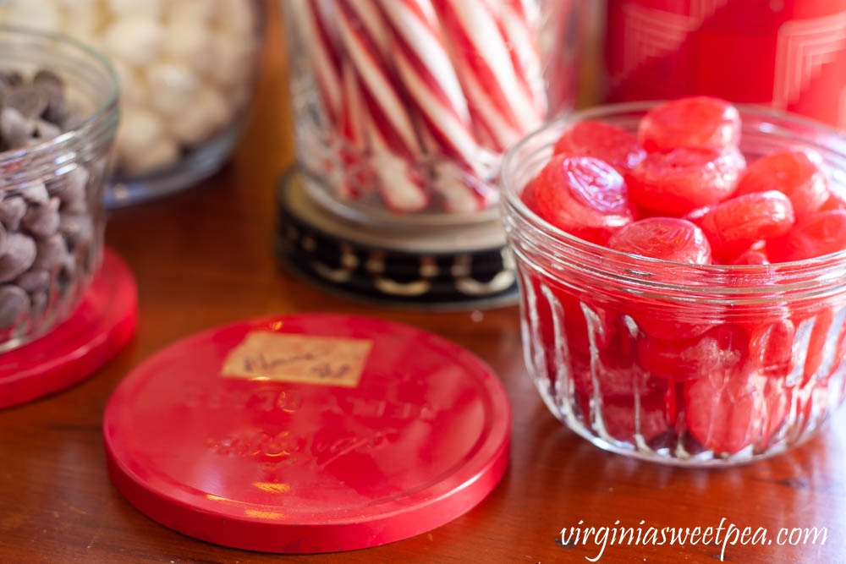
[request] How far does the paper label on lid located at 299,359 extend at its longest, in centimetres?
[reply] About 3.4 centimetres.
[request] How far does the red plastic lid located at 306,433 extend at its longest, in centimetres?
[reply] About 9.1 centimetres.
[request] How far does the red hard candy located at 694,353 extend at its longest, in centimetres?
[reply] About 2.3 centimetres.
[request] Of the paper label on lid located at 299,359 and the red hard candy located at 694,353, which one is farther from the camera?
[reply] Probably the paper label on lid.
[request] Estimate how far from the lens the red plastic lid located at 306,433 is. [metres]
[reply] That's 0.353 metres.
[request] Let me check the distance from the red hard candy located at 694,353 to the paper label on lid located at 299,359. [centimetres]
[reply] My estimate is 10.1 centimetres.
